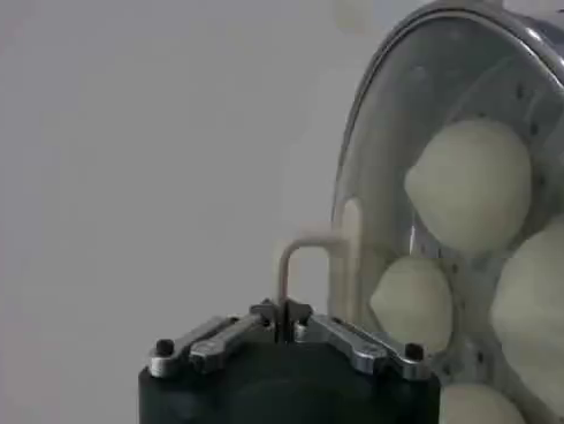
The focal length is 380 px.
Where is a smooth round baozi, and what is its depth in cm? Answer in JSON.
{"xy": [467, 179], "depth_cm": 19.0}
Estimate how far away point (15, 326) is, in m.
0.563
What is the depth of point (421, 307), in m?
0.262
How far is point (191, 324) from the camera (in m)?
0.574
